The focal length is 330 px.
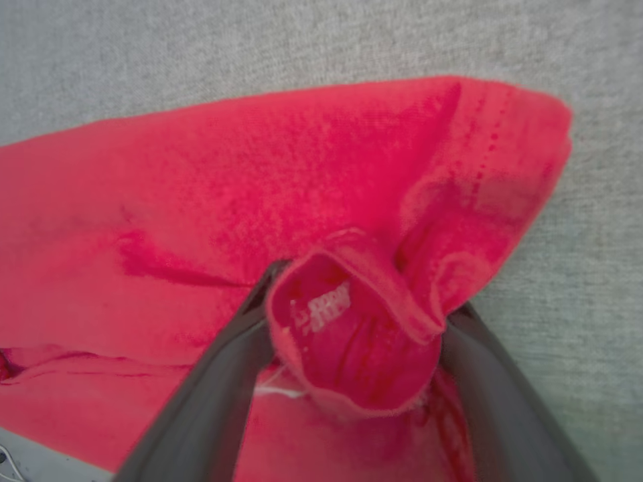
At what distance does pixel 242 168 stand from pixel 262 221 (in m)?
0.018

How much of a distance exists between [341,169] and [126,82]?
3.94 inches

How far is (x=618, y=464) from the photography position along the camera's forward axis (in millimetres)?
81

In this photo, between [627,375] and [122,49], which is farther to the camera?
[122,49]

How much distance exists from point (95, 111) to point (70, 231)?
5.2 cm

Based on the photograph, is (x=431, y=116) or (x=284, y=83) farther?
(x=284, y=83)

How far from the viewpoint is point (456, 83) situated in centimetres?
7.8

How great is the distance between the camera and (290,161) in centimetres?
9.8

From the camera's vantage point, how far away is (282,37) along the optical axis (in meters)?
0.101

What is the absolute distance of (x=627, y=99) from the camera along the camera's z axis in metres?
0.068

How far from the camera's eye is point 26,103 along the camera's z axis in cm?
16.4

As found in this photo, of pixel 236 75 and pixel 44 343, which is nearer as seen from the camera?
pixel 236 75

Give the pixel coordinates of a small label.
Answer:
(321,310)

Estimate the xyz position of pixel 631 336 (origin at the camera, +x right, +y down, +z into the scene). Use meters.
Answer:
(0.077, 0.024, 0.075)

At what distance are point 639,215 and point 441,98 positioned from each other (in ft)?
0.177

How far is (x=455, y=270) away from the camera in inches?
3.18

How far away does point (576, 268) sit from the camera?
3.05 inches

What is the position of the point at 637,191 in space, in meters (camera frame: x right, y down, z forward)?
(0.073, -0.012, 0.069)
